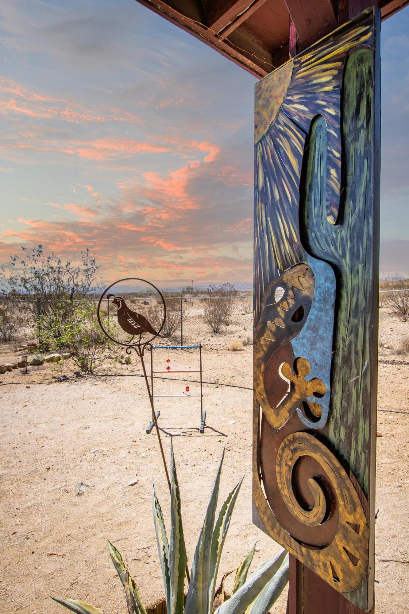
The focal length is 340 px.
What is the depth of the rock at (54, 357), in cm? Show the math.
Opposite edges: (44, 358), (62, 357)
Actual span ≈ 34.7 cm
Span in the image = √((62 - 44)² + (358 - 357)²) = 18 px
Distance = focal length · actual span / span in the image = 340 · 34.7 / 18 = 655.4 cm
